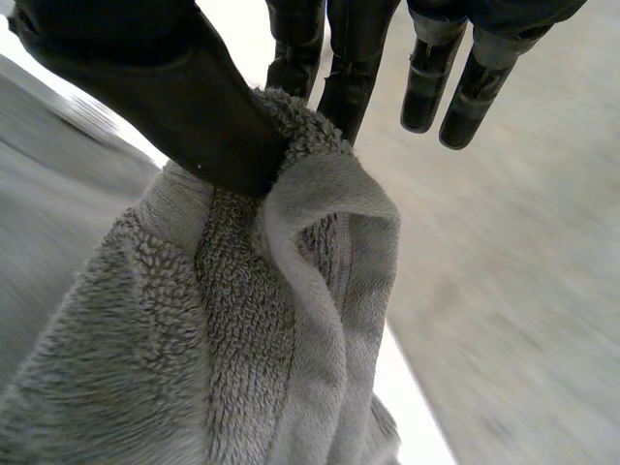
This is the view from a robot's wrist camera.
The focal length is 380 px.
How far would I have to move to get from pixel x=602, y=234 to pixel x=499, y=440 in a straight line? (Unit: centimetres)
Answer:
about 29.0 cm
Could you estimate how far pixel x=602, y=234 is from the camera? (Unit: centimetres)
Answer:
about 47.1 cm
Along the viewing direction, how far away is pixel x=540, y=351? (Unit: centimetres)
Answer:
about 48.1 cm
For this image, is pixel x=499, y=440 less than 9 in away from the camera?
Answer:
no
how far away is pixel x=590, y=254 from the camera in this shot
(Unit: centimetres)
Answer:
about 47.4 cm
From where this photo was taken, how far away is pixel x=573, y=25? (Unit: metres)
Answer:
about 0.546 m
